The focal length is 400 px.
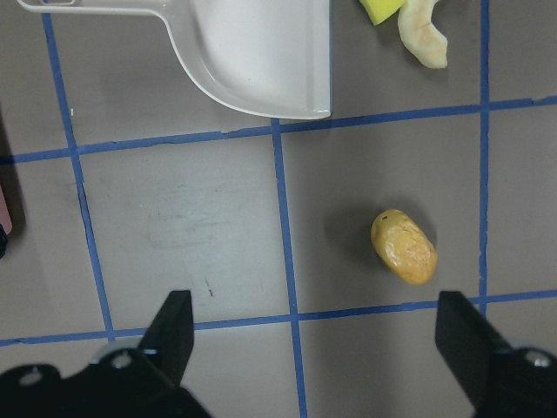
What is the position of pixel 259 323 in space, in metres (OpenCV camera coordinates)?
(-0.028, 0.142, 0.494)

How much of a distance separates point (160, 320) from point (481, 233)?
453 mm

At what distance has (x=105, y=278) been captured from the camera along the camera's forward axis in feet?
1.604

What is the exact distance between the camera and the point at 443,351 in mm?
136

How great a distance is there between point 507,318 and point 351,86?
1.107 feet

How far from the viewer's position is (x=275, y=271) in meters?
0.486

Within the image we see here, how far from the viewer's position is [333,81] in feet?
1.498

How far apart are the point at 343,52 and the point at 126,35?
0.811 feet

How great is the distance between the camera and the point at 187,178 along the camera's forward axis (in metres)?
0.476

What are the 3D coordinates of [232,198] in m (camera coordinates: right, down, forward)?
(-0.059, -0.012, 0.476)

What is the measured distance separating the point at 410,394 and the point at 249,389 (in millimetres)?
201

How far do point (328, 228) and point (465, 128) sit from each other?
0.195 m

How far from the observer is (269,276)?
0.487 meters

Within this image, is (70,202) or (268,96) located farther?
(70,202)

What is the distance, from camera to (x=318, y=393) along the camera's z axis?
1.650 ft

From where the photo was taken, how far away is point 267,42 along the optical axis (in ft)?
1.418

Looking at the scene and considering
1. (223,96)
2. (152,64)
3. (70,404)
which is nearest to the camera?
(70,404)

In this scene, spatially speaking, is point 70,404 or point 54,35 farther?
point 54,35

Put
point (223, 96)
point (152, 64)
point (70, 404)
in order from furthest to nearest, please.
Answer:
point (152, 64)
point (223, 96)
point (70, 404)

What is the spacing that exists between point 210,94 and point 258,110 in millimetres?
52

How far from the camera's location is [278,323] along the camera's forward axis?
1.618 ft

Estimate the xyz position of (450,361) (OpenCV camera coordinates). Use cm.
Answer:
(5.4, 4.9, 12.9)
